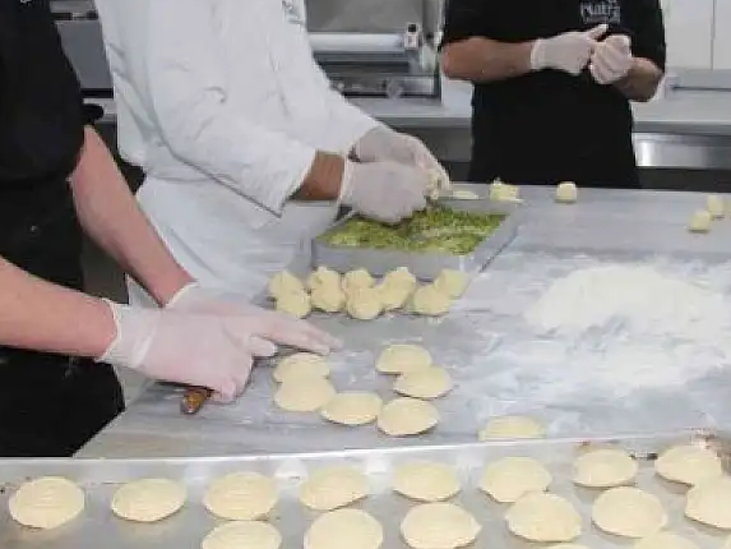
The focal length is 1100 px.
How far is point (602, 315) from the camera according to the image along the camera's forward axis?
1.62 meters

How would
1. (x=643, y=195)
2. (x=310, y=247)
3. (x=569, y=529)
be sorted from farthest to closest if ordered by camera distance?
(x=643, y=195)
(x=310, y=247)
(x=569, y=529)

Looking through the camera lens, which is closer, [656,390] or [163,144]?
[656,390]

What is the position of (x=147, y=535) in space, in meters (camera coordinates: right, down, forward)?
(-0.20, 0.24, 1.07)

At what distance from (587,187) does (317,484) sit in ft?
6.49

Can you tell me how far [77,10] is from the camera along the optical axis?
12.1 feet

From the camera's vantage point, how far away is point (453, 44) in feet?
9.68

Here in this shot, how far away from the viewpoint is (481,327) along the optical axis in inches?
64.2

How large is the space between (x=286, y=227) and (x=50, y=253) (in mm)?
729

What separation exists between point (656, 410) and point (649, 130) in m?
2.09

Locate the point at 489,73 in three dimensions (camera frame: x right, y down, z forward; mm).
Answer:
(325, -530, 2876)

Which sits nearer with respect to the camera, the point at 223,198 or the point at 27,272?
the point at 27,272

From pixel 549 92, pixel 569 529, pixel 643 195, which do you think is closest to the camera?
pixel 569 529

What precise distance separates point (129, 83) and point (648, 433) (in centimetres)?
135

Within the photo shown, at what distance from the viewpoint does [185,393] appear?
1.42 metres

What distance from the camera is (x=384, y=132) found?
7.94 feet

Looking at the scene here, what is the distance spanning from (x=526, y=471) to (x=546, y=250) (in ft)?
3.07

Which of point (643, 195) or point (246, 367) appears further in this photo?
point (643, 195)

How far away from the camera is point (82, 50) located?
12.1 feet

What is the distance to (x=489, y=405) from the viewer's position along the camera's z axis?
1368 millimetres

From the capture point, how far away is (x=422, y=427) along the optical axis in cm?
130

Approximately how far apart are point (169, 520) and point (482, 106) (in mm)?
2094

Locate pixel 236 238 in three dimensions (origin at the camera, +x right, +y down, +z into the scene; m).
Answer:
(-0.25, -0.07, 2.24)
